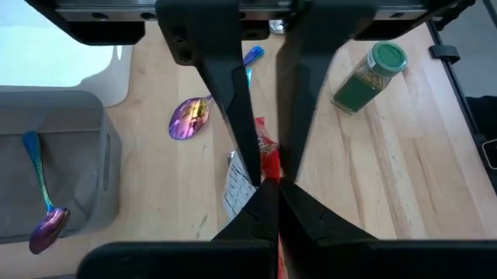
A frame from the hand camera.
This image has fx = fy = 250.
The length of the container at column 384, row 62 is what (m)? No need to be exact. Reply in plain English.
The physical length of the container at column 384, row 62 comes to roughly 0.11 meters.
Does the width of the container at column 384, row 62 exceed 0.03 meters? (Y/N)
Y
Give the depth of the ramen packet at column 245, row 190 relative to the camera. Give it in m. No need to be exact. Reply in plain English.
The depth of the ramen packet at column 245, row 190 is 0.13 meters.
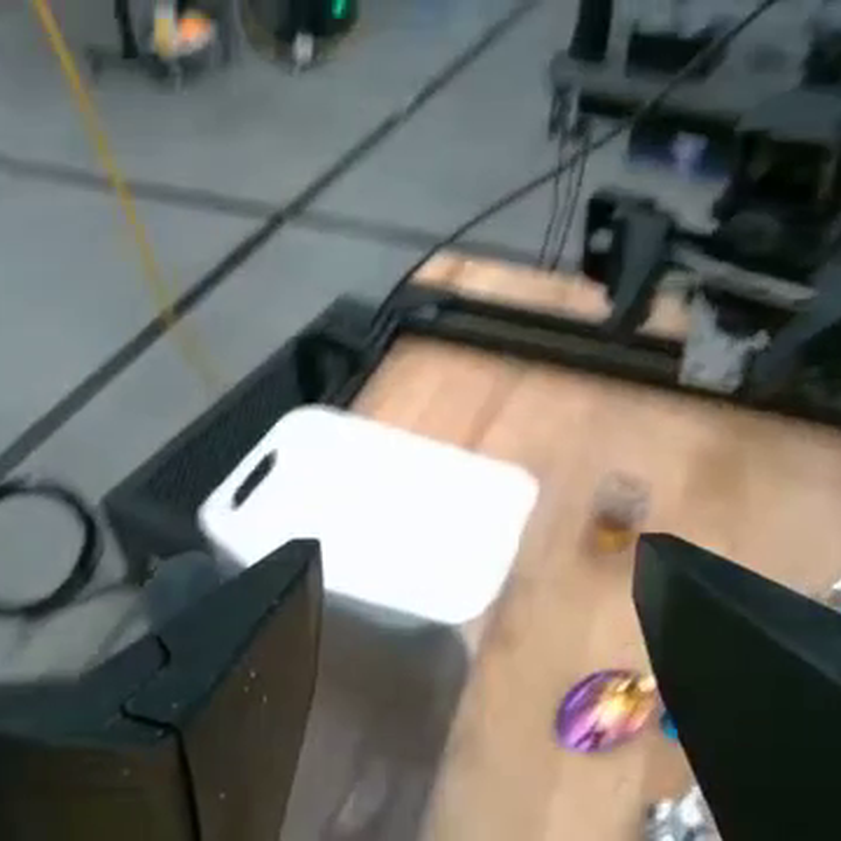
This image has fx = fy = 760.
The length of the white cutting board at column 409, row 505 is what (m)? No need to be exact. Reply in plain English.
The physical length of the white cutting board at column 409, row 505 comes to roughly 0.20 meters.
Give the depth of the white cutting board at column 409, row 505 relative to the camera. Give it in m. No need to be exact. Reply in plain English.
The depth of the white cutting board at column 409, row 505 is 0.51 meters.
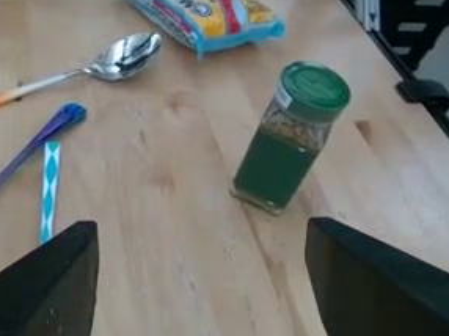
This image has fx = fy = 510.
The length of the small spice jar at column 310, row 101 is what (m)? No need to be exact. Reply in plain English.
The physical length of the small spice jar at column 310, row 101 comes to roughly 0.11 meters.
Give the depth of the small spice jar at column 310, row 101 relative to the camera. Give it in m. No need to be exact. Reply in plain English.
The depth of the small spice jar at column 310, row 101 is 0.30 meters.
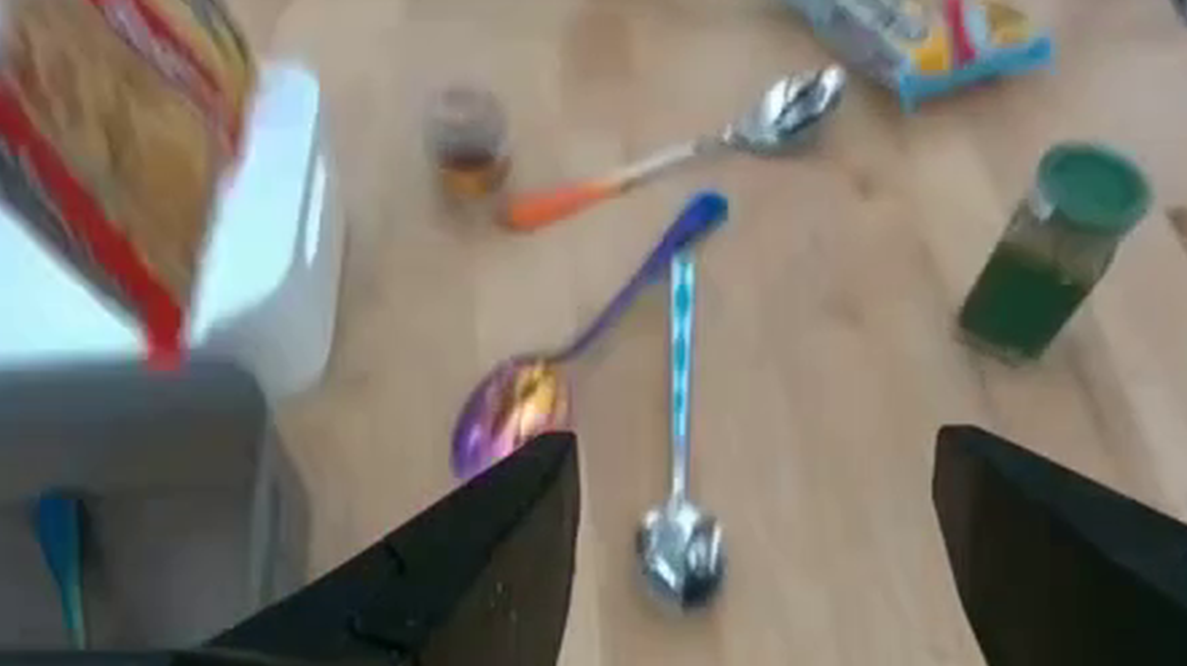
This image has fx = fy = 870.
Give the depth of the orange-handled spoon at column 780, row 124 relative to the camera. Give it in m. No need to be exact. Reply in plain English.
The depth of the orange-handled spoon at column 780, row 124 is 0.48 meters.
